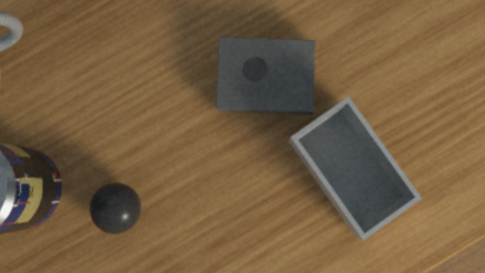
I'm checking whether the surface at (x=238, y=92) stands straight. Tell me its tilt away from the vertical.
Approximately 90 degrees.
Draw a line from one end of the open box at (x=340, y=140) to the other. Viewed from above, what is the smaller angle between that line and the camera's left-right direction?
Approximately 55 degrees.
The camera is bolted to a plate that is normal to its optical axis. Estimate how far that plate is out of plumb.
Approximately 86 degrees.
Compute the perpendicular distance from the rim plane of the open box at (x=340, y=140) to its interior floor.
Approximately 50 mm.
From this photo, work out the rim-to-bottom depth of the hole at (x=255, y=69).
Approximately 6 mm.
